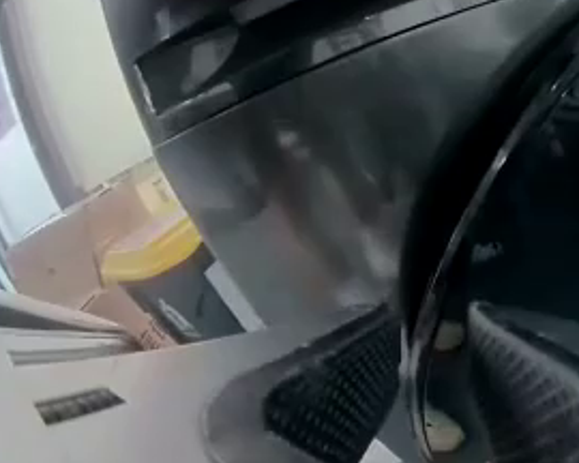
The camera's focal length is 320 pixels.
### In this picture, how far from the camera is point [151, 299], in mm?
About 865 mm.

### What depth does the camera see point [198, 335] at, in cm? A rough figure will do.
About 91 cm.

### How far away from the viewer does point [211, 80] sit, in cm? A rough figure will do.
About 15 cm.

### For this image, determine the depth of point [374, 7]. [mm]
About 112 mm.

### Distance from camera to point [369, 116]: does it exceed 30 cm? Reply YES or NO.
NO.

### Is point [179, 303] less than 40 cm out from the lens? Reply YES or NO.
NO.

